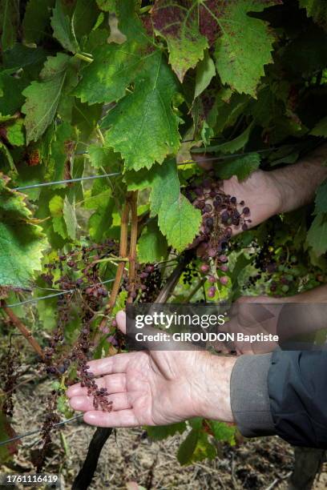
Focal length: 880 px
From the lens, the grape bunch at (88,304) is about 110 cm away.
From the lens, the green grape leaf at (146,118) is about 94 cm away.
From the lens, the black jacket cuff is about 108 cm away.
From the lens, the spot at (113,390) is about 118 cm away.
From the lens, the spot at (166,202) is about 102 cm away.
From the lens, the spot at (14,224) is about 94 cm away.
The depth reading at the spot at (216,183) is 109 cm.
